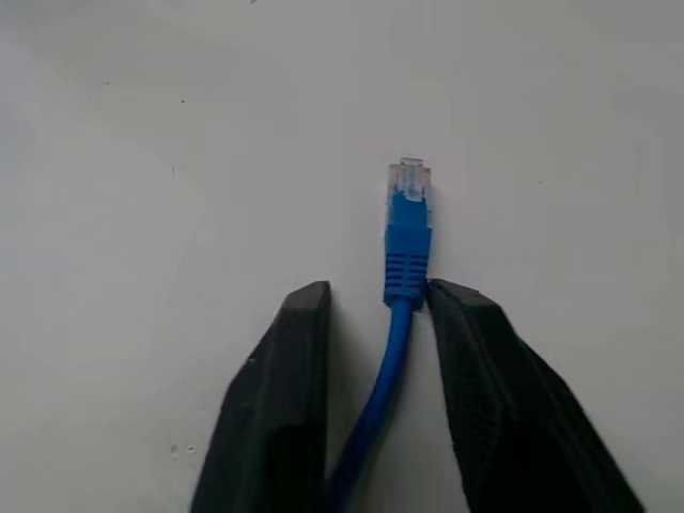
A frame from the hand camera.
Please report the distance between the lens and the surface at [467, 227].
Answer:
It's roughly 4.8 inches from the lens.
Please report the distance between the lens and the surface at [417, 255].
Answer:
It's roughly 4.2 inches from the lens.
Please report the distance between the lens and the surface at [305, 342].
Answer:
It's roughly 2.8 inches from the lens.
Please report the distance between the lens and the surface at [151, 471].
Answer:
It's roughly 3.5 inches from the lens.
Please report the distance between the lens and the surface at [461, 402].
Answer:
It's roughly 3.0 inches from the lens.
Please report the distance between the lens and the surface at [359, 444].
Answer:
It's roughly 3.4 inches from the lens.
